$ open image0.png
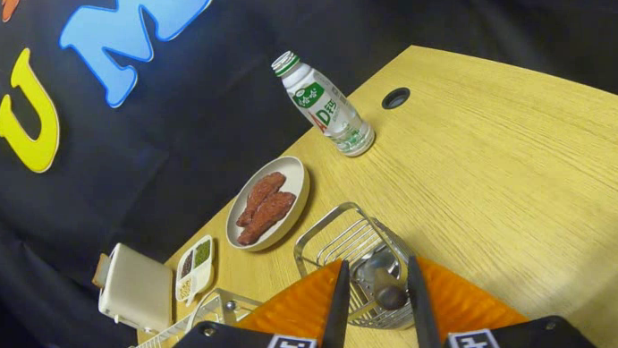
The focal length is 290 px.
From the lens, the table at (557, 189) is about 18 cm away.
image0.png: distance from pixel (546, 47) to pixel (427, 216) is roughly 54 cm
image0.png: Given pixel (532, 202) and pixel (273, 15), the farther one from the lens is pixel (273, 15).
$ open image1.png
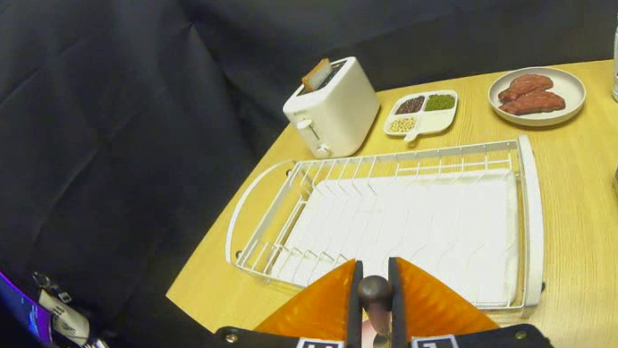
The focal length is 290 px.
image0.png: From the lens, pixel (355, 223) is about 34 cm away.
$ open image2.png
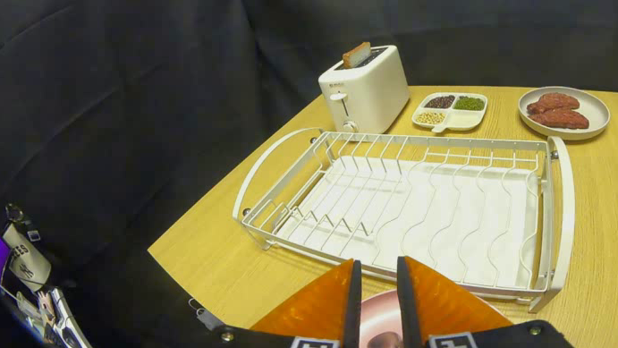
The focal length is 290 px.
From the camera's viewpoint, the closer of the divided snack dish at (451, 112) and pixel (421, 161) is pixel (421, 161).
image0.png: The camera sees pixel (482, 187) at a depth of 25 cm.
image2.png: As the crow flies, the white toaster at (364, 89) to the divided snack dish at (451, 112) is 21 cm.
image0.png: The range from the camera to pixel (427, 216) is 28 cm.
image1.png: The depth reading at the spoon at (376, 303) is 11 cm.
